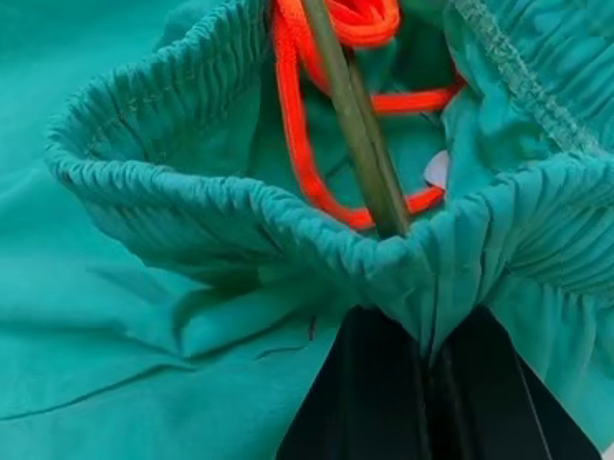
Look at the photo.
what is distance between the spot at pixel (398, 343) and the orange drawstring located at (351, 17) 7 cm.
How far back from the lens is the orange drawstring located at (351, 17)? 12 cm.
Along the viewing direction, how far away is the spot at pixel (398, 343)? 7 cm.
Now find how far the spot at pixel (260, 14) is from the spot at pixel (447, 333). 6 cm.
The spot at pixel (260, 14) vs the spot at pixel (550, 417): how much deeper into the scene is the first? 4 cm.
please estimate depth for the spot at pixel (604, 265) 9 cm.
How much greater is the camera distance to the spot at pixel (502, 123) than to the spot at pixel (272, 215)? 4 cm.
